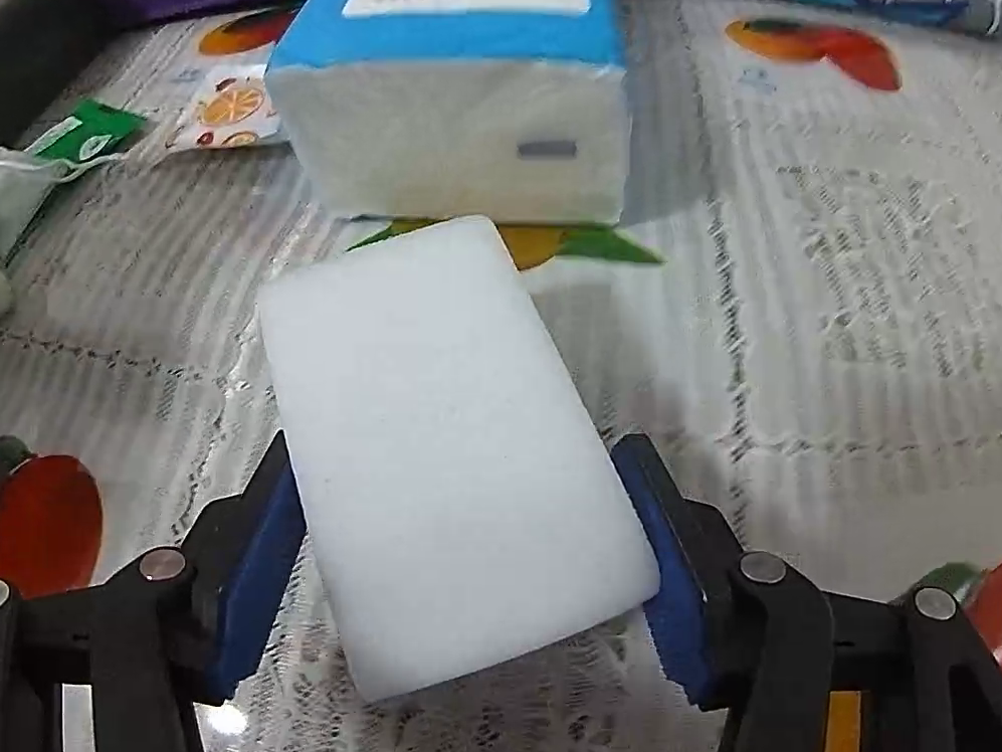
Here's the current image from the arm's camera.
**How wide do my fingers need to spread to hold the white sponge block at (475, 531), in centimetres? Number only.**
5.0

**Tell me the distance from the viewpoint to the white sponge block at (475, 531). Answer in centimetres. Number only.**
8.9

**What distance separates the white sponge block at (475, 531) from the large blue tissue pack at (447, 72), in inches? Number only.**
3.9

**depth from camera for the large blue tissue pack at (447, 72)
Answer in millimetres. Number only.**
135

